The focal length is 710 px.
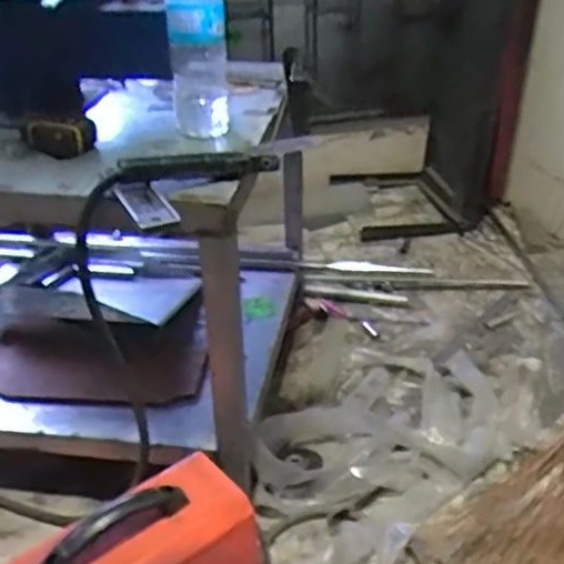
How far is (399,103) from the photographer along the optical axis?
6.839ft

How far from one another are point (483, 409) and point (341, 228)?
80.6cm

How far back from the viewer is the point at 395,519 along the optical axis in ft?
3.592

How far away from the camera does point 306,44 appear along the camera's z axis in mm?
1917

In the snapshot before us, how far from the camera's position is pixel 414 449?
117.0cm

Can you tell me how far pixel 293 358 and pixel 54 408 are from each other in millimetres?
486

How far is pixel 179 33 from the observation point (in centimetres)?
91.9

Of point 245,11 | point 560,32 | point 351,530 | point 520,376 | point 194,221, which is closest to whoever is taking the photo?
point 194,221

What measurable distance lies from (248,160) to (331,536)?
1.888 feet

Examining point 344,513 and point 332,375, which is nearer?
point 344,513

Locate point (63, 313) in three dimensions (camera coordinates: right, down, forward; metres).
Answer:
(-0.357, 0.051, 1.182)

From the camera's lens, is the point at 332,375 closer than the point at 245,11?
Yes

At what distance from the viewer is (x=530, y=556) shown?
932 mm

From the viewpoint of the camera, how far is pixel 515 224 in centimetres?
186.1

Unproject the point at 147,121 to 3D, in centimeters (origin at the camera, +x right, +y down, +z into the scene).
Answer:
(-21.3, -25.3, 112.5)

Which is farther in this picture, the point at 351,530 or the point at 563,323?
the point at 563,323

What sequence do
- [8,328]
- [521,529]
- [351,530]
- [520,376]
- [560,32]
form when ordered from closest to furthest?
[521,529] < [351,530] < [8,328] < [520,376] < [560,32]

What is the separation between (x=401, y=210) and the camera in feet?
6.261

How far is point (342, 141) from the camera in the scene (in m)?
1.961

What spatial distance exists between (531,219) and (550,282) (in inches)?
9.88

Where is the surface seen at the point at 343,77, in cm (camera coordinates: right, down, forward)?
(17.6, -58.6, 202.2)

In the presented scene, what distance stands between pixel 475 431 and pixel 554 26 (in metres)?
0.996

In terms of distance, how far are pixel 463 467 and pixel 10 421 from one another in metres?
0.712
